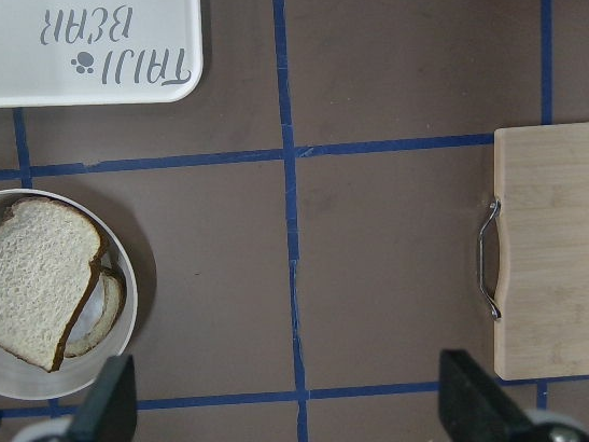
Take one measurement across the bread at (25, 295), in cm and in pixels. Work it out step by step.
Physical size ≈ 13.5 cm
Edge pixels: (2, 346), (68, 204)
Size in pixels = sqrt((68 - 2)^2 + (346 - 204)^2) = 157 px
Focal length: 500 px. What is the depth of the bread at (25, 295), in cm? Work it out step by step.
Depth = focal length * physical size / size in pixels = 500 * 13.5 / 157 = 43.0 cm
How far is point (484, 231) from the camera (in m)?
0.463
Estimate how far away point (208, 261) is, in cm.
47.2
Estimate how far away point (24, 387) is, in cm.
47.0
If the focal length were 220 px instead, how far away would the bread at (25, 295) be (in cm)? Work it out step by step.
Depth = focal length * physical size / size in pixels = 220 * 13.5 / 157 = 18.9 cm
